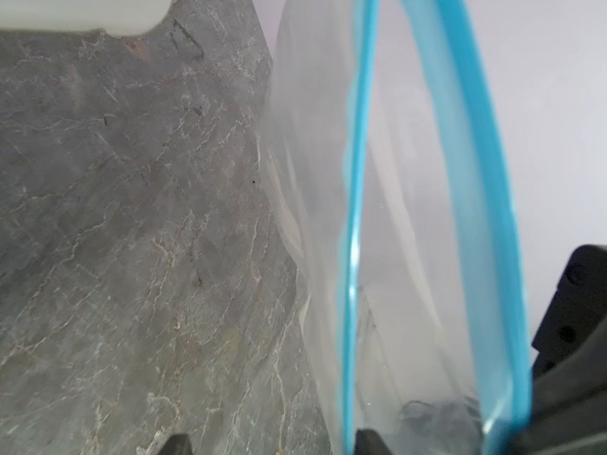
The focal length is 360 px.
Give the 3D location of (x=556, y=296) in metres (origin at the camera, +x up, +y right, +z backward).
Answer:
(-0.026, 0.097, -0.150)

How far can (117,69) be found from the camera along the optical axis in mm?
230

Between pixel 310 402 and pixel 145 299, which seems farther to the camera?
pixel 310 402

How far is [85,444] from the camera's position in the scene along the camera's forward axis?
0.148 m

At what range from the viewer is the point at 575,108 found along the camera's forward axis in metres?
0.545

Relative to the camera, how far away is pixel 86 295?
0.168 m

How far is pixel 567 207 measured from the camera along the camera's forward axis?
585 millimetres

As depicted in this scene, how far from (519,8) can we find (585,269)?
499 mm

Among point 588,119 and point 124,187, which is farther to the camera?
point 588,119

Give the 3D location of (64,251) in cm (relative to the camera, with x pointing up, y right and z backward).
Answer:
(-1.1, -11.6, -16.4)

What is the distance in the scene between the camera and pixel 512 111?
557 mm

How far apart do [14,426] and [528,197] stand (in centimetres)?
65.5

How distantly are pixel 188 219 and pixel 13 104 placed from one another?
12.2 cm

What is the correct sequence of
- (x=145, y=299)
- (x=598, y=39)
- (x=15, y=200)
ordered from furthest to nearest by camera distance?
(x=598, y=39) → (x=145, y=299) → (x=15, y=200)

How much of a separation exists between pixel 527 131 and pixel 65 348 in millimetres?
617

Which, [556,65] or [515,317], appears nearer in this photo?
[515,317]

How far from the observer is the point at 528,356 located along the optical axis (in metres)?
0.079

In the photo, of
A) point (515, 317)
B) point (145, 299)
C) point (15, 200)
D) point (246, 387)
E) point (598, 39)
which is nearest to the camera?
point (515, 317)

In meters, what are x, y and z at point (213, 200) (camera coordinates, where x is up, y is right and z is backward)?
(0.020, -0.076, -0.296)

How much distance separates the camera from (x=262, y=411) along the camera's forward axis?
28.4cm

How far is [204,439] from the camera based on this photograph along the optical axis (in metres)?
0.216

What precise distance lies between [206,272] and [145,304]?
0.215ft

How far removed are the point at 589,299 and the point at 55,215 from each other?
0.227 metres
